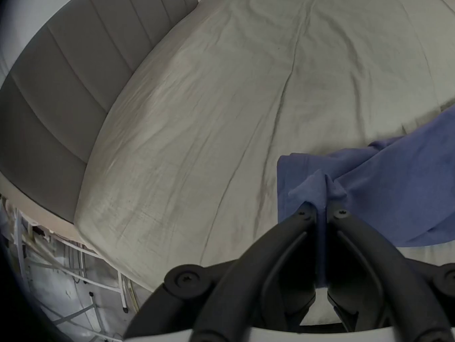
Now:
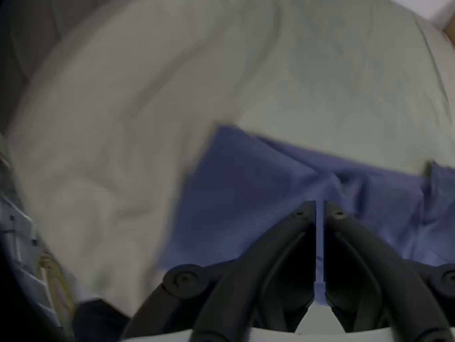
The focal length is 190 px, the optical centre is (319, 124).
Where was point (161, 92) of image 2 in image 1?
[285, 114]
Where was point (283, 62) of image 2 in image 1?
[368, 62]
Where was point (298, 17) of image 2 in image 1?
[349, 21]
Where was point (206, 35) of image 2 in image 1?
[288, 58]
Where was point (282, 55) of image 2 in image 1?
[364, 57]
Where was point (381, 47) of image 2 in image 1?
[422, 26]
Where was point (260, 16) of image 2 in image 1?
[320, 29]
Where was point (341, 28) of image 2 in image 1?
[385, 20]
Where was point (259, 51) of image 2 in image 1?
[344, 59]
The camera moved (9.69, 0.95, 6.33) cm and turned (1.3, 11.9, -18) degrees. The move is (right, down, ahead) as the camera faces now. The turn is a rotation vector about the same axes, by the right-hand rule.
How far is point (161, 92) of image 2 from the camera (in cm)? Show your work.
Same point in image 1: (285, 114)
Lens distortion: too large to triangulate
Depth by eye: about 17.3 cm
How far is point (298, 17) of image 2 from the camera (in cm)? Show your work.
Same point in image 1: (349, 21)
Lens distortion: too large to triangulate
Depth by eye: about 34.8 cm
